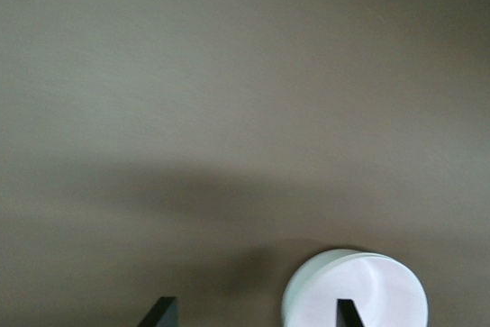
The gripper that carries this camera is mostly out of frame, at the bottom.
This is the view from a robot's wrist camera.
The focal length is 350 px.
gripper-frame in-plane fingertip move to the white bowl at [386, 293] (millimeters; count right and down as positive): (107, 52)
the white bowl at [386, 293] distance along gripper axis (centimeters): 14.3
